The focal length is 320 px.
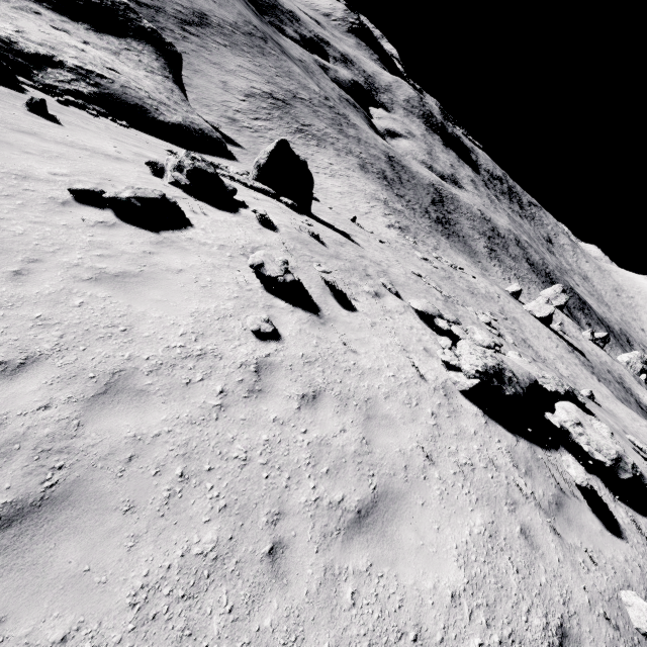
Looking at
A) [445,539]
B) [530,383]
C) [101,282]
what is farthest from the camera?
[530,383]

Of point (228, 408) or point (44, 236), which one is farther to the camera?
point (44, 236)

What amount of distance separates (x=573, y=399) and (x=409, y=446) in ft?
24.2

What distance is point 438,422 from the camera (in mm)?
6535

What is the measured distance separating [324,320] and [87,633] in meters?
5.95

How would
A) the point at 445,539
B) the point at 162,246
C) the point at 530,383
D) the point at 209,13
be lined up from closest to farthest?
the point at 445,539 → the point at 162,246 → the point at 530,383 → the point at 209,13

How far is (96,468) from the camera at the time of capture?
3811mm

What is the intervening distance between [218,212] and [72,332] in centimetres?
592

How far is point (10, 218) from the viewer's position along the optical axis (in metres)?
6.20

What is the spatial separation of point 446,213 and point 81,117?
7632 centimetres

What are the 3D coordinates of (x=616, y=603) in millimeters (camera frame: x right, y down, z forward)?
(4651, 4442, 5141)

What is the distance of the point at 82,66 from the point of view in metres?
18.8

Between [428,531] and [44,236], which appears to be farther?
[44,236]

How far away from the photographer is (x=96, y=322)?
516cm

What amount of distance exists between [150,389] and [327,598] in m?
3.59

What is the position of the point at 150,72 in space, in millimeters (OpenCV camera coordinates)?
(-14755, -21380, 27531)

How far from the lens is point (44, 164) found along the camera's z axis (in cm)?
805

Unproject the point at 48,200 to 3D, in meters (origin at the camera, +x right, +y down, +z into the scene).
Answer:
(-5.99, -2.67, 7.04)

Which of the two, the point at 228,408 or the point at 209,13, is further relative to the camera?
the point at 209,13

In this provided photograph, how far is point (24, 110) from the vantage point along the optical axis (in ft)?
34.6

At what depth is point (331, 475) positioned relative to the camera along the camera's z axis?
16.3 ft

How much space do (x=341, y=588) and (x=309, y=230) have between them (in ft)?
35.2

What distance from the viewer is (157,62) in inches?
1156
